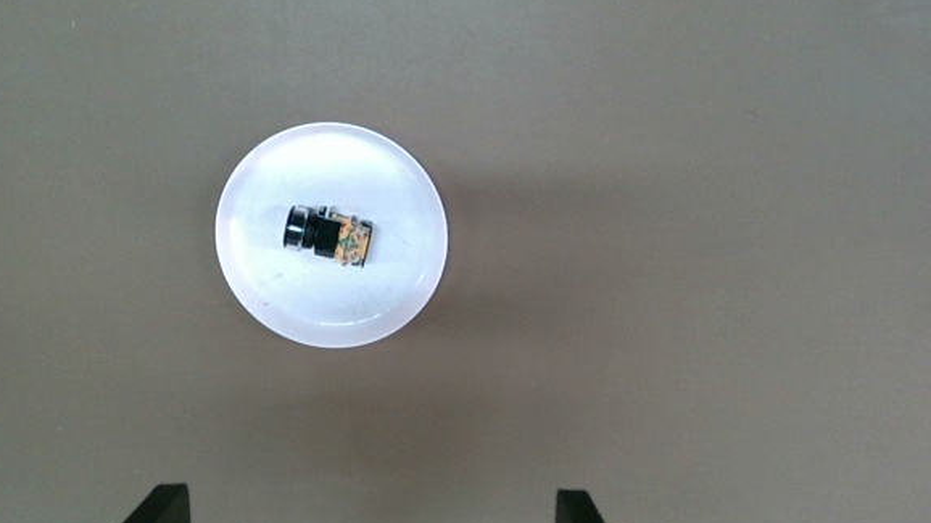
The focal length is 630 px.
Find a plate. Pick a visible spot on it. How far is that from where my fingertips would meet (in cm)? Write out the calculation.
Where the fingertips would meet: at (378, 504), depth ≈ 16.4 cm
Plate: at (313, 300), depth ≈ 53.0 cm
Forward = object depth - fingertip depth = 53.0 - 16.4 = 36.6 cm
Right of the fingertips ≈ -7.9 cm
Down from the fingertips ≈ -4.1 cm
Total distance = √(forward² + right² + down²) = √(36.6² + (-7.9)² + (-4.1)²) = 37.7 cm
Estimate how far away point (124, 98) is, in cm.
48.3
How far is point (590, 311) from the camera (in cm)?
53.9
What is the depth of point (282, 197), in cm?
50.4
